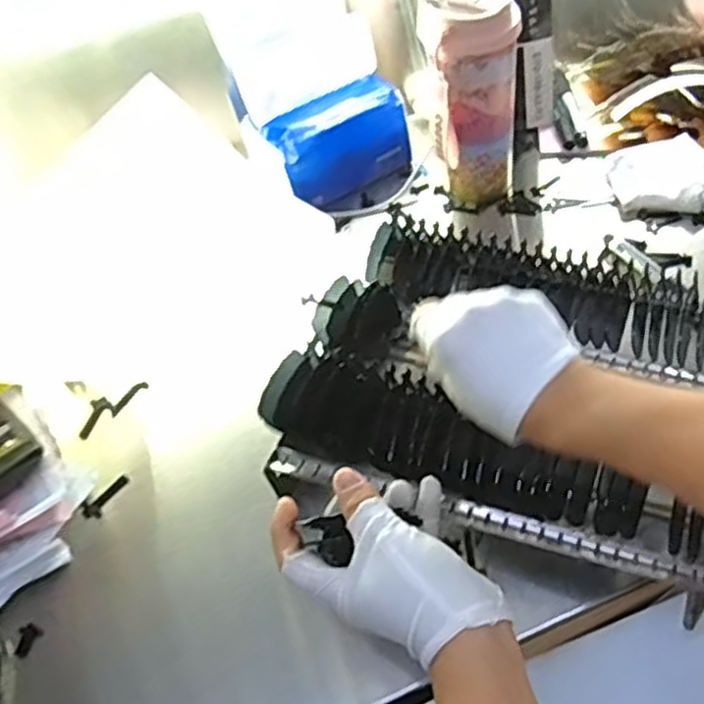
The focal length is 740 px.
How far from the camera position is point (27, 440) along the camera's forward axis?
2.103ft

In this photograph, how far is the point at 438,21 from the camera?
647 millimetres

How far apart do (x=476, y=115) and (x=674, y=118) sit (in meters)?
0.23

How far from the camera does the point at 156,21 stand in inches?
29.25

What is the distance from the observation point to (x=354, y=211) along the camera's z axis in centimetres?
76.9

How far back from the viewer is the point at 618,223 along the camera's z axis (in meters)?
0.71

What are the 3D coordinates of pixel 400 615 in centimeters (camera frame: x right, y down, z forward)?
(2.8, 13.8, 38.2)

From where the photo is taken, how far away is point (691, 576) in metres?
0.41

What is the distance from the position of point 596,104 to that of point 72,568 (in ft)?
2.26

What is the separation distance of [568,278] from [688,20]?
515 millimetres

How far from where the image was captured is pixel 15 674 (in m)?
0.54

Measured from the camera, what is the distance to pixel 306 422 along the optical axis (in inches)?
20.02

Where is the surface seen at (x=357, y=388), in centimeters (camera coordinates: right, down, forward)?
(0.9, 2.6, 51.0)

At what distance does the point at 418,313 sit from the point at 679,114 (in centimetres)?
48.8

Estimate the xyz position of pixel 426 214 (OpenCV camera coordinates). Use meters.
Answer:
(0.085, -0.140, 0.778)

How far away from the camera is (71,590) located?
57.9 centimetres
